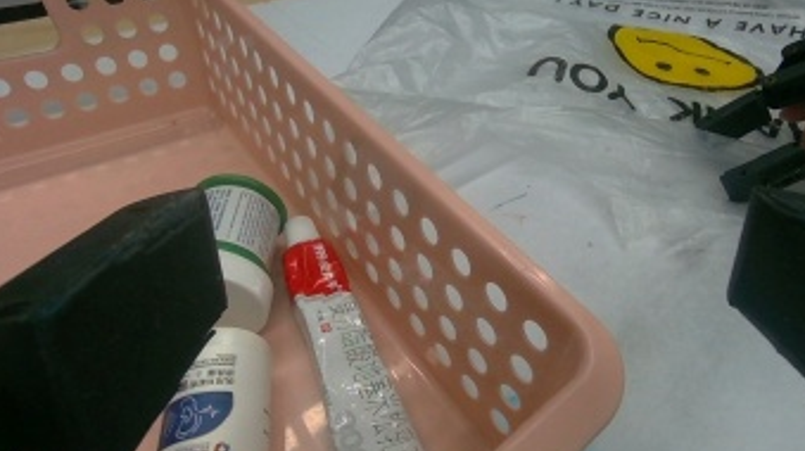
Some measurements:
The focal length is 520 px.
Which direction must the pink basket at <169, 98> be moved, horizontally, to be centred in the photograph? right
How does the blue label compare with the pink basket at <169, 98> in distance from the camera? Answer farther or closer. closer
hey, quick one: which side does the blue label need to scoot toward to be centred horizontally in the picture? right
